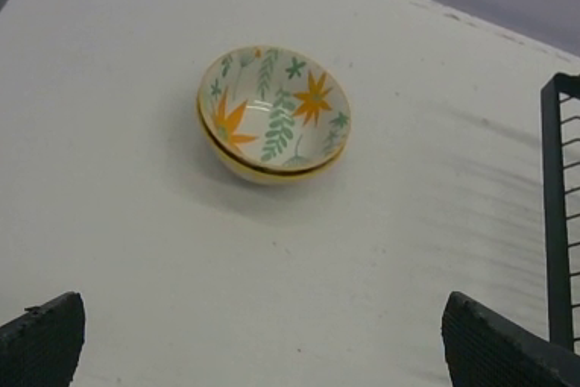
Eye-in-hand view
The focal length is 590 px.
Q: Width across the bowl at (274, 113), please. (in mm) Reply in plain English.
A: About 120 millimeters, judging by the image.
